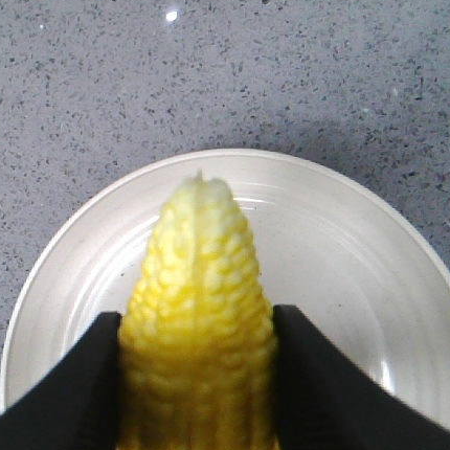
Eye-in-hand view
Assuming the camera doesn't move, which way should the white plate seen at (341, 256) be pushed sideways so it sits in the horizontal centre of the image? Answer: Left.
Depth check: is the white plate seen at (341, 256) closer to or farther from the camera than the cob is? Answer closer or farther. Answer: Farther.
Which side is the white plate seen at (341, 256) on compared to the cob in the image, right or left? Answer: Right.
